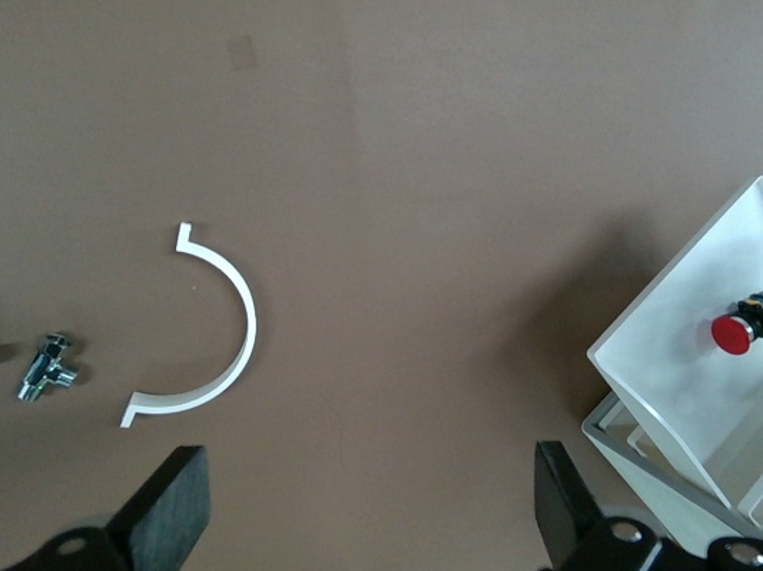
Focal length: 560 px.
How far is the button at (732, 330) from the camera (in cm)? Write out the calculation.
True size ≈ 3.3 cm
Edges: (723, 350), (738, 319)
Apparent size = √((738 - 723)² + (350 - 319)²) = 34 px
Depth = focal length · true size / apparent size = 560 · 3.3 / 34 = 54.4 cm
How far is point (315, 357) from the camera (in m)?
0.571
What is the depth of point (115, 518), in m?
0.116
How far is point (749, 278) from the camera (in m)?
0.538
